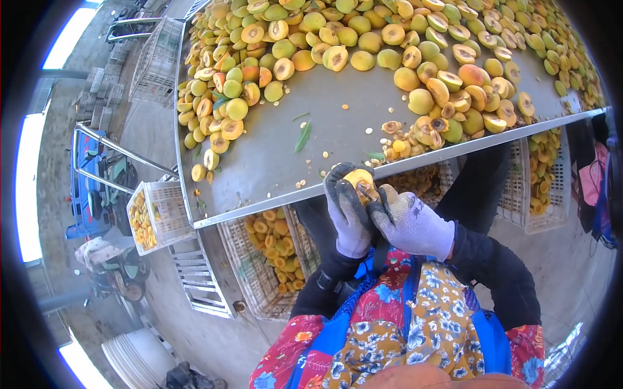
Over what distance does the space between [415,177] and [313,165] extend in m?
0.418

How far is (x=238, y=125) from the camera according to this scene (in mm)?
500

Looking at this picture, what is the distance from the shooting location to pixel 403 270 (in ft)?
1.097

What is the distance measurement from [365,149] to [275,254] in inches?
26.79

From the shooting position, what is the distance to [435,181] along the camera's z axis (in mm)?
682

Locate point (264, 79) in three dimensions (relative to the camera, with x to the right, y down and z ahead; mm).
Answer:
(-149, -303, 452)

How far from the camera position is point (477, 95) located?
0.980 ft

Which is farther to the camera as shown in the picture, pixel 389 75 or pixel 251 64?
pixel 251 64

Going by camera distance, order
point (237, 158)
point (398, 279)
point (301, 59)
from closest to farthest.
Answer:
point (398, 279) → point (301, 59) → point (237, 158)

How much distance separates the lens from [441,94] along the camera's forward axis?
318 millimetres

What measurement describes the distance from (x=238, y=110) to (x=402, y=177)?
1.955 feet

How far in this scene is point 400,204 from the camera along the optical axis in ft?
0.787

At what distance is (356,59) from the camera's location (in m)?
0.388

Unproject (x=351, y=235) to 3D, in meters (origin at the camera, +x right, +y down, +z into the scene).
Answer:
(0.044, 0.061, 0.277)

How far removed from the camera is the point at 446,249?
0.221 m

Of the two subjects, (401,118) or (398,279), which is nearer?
(398,279)

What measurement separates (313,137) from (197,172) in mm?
399

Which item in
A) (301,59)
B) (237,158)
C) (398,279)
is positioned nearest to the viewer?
(398,279)

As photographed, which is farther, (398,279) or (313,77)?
(313,77)

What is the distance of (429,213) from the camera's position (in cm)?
24.3

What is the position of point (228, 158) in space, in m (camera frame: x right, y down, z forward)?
(-0.279, -0.104, 0.550)

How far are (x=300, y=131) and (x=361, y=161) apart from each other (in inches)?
6.43

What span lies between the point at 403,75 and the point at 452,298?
424mm
